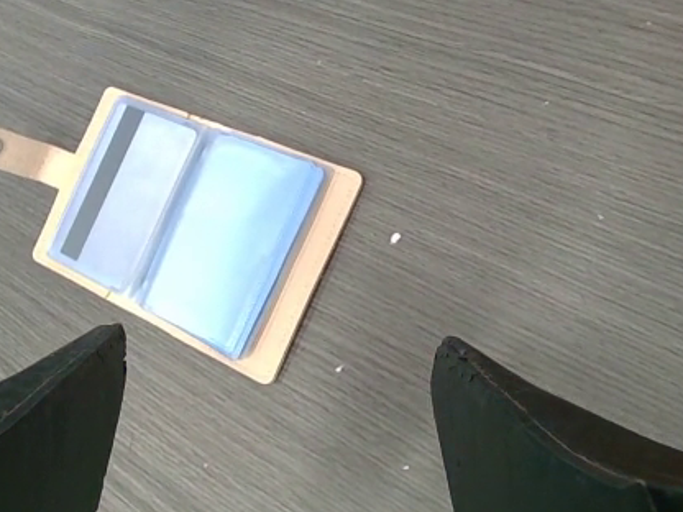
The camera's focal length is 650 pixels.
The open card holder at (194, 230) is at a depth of 11.9in.
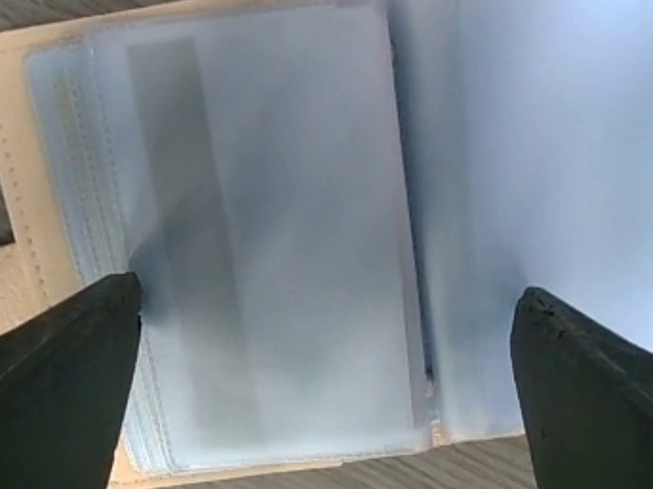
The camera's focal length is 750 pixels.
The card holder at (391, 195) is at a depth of 5.6in.
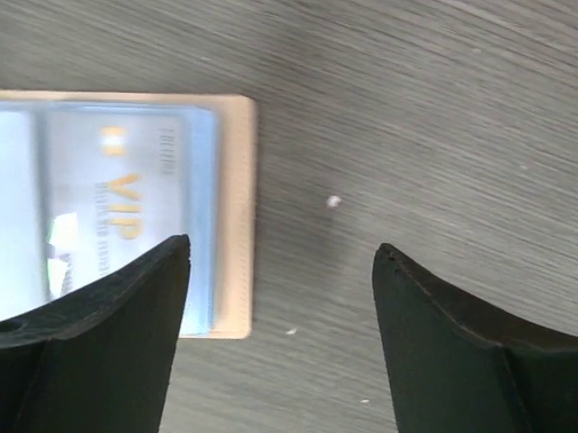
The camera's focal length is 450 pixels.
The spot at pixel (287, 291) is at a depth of 7.8in.
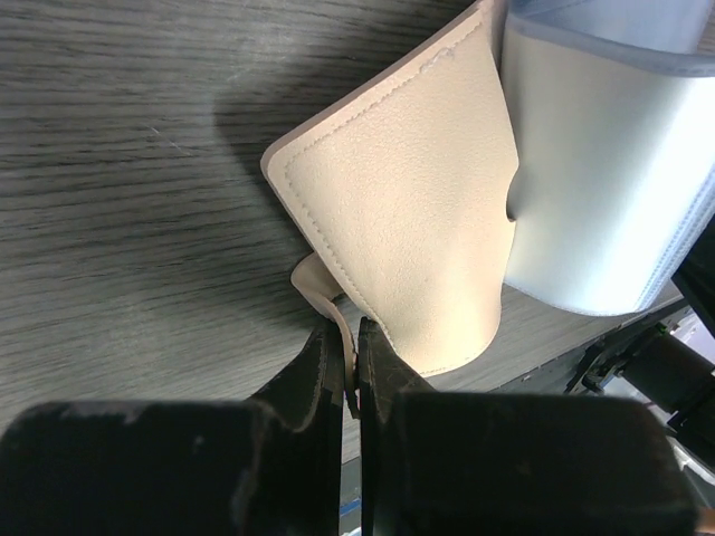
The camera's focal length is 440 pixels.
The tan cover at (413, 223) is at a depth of 4.5in.
